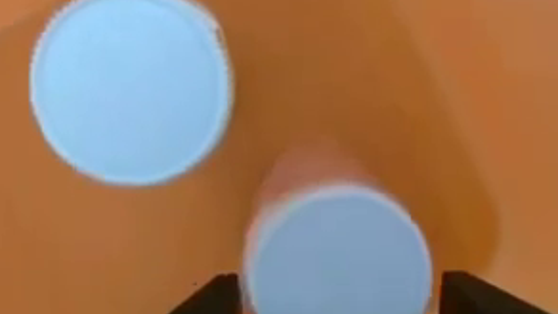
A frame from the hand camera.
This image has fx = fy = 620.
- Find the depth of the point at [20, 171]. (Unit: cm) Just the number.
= 14.9
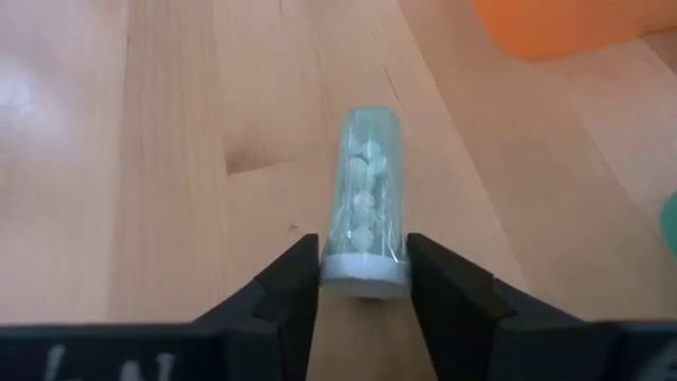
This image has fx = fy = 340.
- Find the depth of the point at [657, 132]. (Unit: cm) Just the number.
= 13.3
